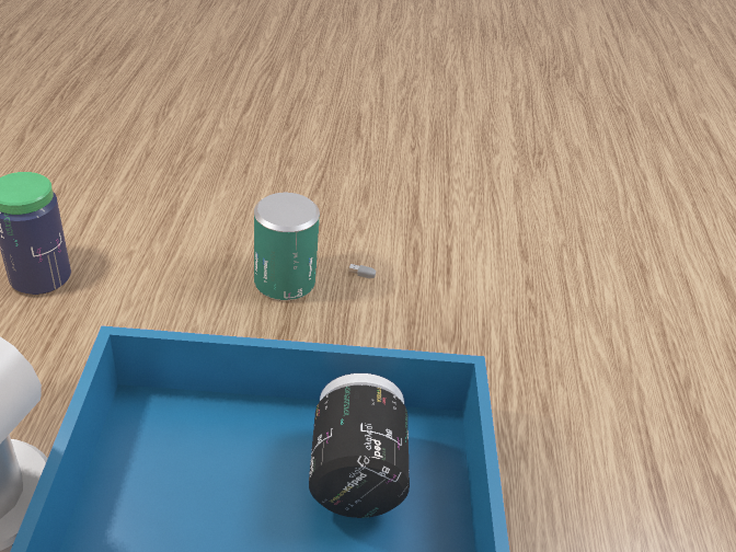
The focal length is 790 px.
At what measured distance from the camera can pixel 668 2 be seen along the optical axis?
1839 mm

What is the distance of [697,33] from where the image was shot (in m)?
1.709

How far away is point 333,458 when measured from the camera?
669 mm

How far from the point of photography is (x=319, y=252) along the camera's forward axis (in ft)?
3.324

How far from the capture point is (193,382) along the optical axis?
808mm

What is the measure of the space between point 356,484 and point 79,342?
1.204 ft

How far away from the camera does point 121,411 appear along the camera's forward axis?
2.582 feet

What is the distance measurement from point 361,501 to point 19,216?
468 millimetres

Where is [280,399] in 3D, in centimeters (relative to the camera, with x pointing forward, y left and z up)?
(81.8, 9.0, -12.8)

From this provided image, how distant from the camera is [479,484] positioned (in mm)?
711

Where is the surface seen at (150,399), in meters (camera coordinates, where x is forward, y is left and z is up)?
(0.802, 0.221, -0.125)

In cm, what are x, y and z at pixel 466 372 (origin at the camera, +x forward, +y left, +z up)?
(79.1, -9.8, -9.7)

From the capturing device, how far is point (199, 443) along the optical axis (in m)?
0.766

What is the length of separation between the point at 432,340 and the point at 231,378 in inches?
9.42

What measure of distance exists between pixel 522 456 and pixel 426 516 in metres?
0.128

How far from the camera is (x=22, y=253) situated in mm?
860

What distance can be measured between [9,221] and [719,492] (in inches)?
30.55
